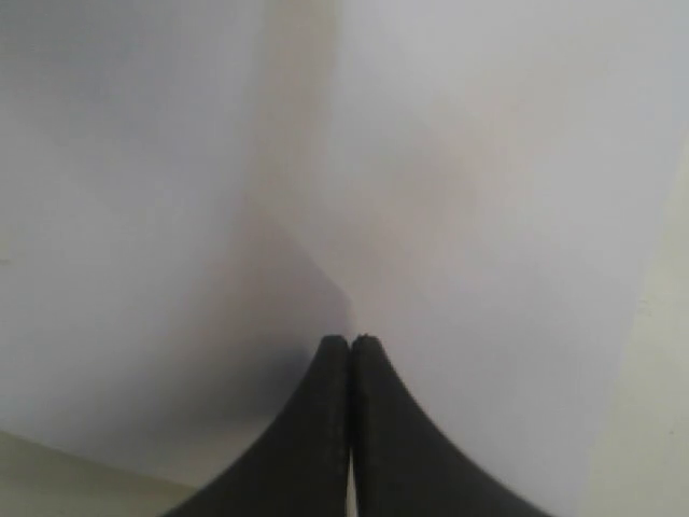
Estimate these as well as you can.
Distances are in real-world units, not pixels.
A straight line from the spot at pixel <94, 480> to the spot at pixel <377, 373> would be six centimetres long.
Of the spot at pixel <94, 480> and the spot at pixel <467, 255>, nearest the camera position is the spot at pixel <94, 480>.
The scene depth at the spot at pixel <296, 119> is thirteen centimetres.
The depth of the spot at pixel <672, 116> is nineteen centimetres.
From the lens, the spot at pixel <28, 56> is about eleven centimetres away.
